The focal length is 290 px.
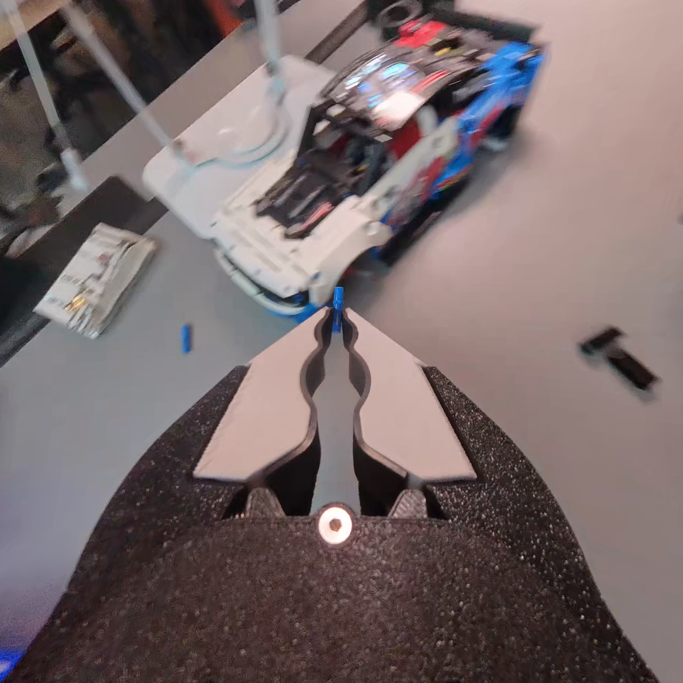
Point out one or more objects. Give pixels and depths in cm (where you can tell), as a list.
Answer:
- brick-built model race car (369, 155)
- grey table (517, 281): 19.8 cm
- small blue pin (337, 309): 14.1 cm
- folded booklet (98, 281): 26.6 cm
- loose blue pin (186, 338): 23.5 cm

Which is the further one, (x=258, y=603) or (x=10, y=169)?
(x=10, y=169)

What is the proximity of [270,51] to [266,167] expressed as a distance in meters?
0.169

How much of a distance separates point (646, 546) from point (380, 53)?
1.095 ft

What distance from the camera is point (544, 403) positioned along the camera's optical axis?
0.557ft

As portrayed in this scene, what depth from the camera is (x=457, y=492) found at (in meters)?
0.061

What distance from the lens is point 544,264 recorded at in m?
0.198

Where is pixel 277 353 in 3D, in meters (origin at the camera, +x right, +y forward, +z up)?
(-0.023, 0.101, -0.004)

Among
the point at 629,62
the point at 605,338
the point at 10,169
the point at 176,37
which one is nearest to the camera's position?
the point at 605,338

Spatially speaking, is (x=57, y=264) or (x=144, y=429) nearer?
(x=144, y=429)

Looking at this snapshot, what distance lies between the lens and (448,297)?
0.204 metres

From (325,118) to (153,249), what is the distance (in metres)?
0.199

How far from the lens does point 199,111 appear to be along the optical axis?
341mm

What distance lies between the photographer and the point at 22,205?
1619 millimetres

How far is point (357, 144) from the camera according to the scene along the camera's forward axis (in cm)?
24.2

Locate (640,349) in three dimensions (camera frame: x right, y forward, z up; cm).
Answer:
(17.6, 16.9, -0.4)

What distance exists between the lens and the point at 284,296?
0.188 meters

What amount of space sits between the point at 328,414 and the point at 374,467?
0.126 meters
